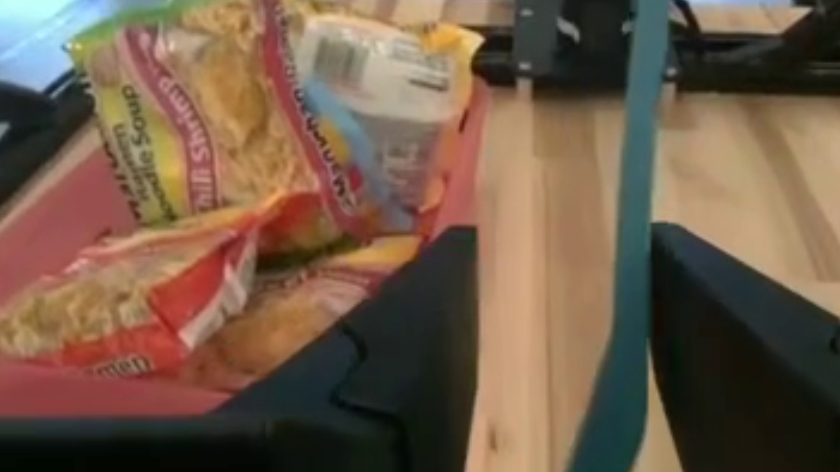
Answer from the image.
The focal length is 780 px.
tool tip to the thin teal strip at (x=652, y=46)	0.03 m.
